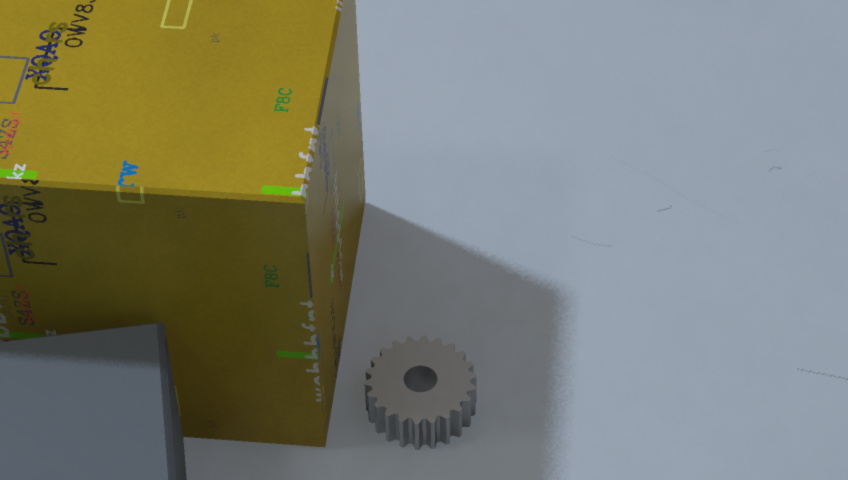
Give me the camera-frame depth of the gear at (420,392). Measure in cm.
41.2
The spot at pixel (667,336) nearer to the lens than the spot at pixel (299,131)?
nope
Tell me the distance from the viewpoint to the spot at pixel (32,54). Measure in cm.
38.4
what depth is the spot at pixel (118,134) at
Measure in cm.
37.0
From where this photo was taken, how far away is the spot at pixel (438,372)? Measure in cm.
41.5
